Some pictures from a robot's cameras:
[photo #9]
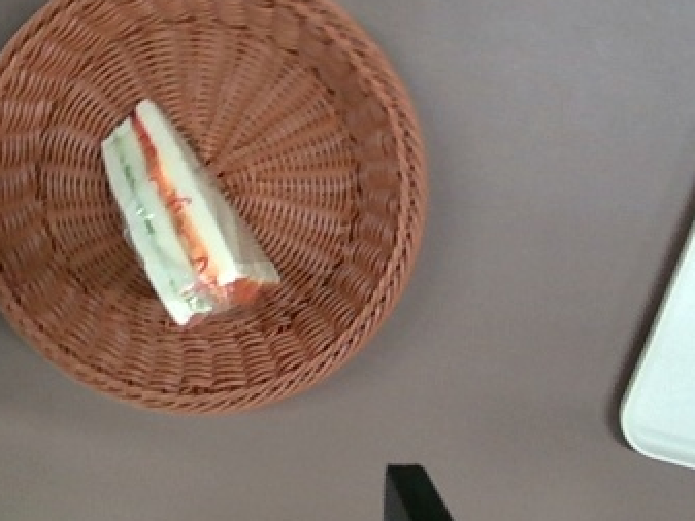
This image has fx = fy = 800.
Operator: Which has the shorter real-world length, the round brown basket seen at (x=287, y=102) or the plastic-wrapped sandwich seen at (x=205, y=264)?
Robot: The plastic-wrapped sandwich.
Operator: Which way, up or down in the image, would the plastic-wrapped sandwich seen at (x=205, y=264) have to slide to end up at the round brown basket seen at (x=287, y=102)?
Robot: Up.
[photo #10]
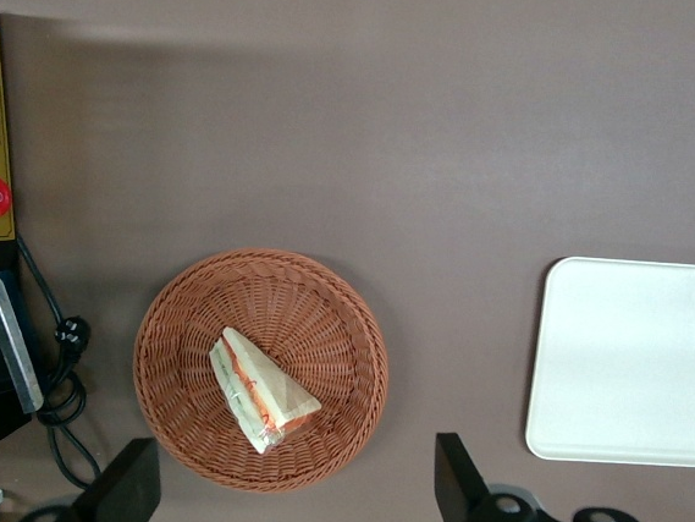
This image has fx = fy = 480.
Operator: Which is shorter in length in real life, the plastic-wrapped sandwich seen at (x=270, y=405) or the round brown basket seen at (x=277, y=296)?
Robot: The plastic-wrapped sandwich.
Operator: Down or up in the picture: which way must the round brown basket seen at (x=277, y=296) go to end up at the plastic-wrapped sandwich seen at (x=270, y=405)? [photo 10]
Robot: Down.
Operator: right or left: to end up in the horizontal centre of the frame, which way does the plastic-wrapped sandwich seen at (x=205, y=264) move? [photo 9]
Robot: Right.
